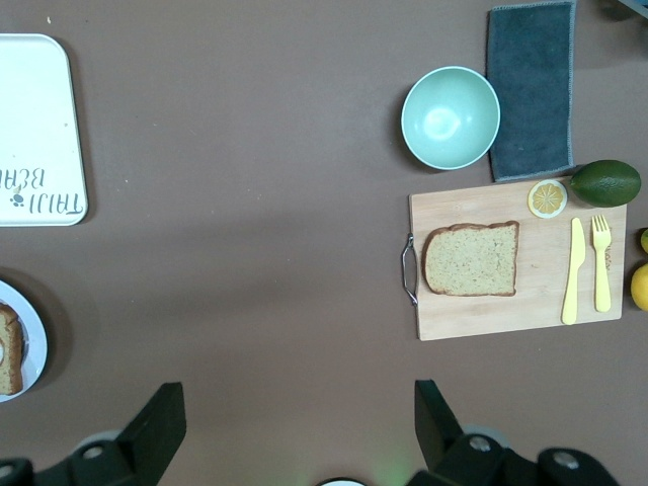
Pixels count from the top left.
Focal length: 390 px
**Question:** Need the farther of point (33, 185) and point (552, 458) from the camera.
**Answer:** Point (33, 185)

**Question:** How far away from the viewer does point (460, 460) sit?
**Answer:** Roughly 9.7 cm

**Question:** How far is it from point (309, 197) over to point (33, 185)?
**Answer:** Roughly 41.1 cm

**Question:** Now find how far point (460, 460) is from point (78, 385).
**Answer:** Roughly 72.8 cm

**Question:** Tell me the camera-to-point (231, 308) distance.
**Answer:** Roughly 62.3 cm

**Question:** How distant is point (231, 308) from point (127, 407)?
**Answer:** Roughly 25.4 cm

